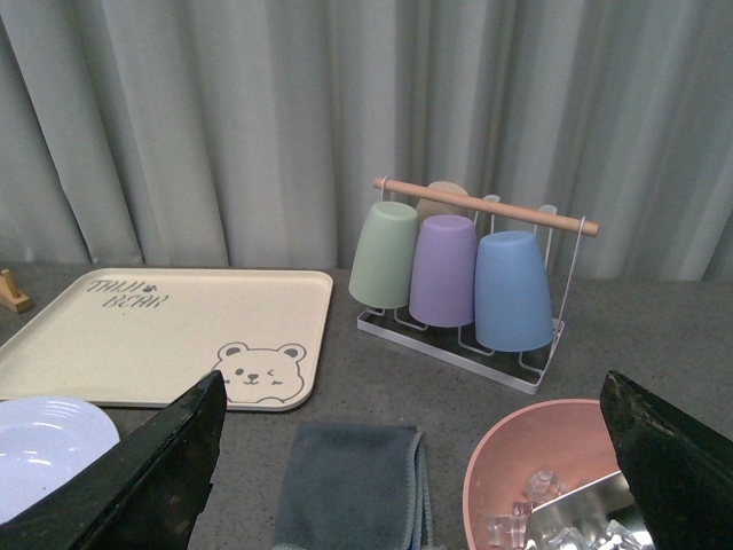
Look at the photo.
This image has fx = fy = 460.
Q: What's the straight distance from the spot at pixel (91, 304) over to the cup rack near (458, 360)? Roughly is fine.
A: 20 inches
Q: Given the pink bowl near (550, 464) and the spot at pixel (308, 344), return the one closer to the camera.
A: the pink bowl near (550, 464)
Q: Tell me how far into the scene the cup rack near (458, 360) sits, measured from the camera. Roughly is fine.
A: 21 inches
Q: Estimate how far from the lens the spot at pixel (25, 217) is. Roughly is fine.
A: 28 inches
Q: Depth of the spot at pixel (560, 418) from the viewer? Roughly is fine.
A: 13 inches
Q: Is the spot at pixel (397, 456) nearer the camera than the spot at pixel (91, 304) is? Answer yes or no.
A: yes
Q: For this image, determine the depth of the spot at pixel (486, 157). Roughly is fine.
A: 26 inches
